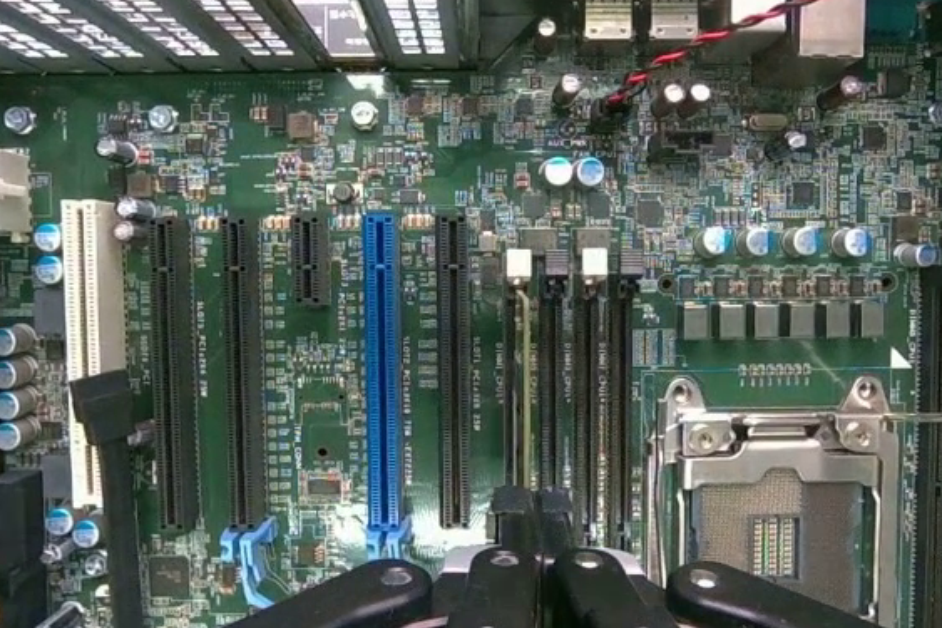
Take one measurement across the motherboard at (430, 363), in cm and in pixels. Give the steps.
Real size ~ 27.0 cm
Edges: (10, 381), (924, 342)
Size in the image = sqrt((924 - 10)**2 + (381 - 342)**2) = 915 px
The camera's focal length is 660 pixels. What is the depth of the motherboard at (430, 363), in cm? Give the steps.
Distance = focal length * real size / size in the image = 660 * 27.0 / 915 = 19.5 cm
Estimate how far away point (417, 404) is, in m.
0.20
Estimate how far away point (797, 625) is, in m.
0.08
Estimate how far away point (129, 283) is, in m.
0.19
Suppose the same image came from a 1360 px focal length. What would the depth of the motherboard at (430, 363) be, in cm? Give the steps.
Distance = focal length * real size / size in the image = 1360 * 27.0 / 915 = 40.1 cm
